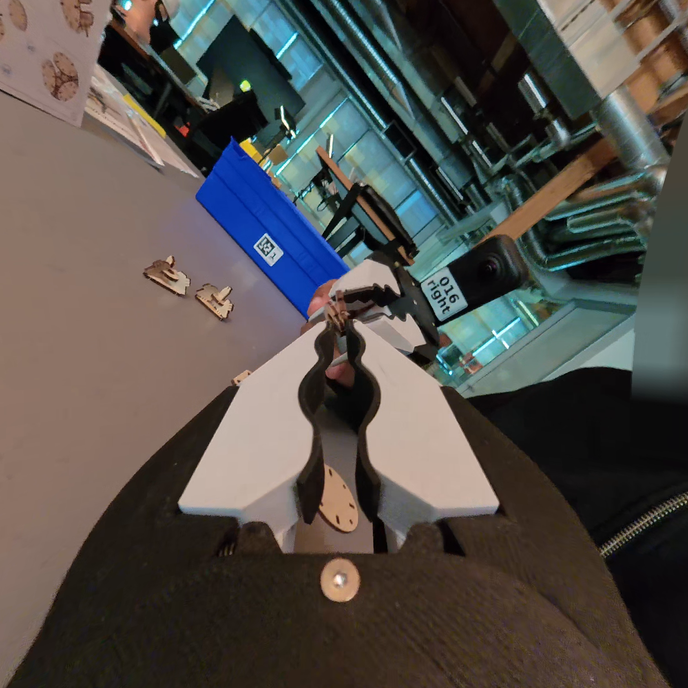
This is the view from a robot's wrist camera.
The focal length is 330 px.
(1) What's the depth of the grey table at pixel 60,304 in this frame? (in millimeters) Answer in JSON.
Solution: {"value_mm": 163}
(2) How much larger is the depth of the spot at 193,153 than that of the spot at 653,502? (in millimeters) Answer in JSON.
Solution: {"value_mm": 1988}
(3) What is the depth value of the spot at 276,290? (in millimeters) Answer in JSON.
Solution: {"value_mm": 524}
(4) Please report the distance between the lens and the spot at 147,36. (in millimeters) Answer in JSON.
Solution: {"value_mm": 2154}
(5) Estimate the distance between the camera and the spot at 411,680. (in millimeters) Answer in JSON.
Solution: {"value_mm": 39}
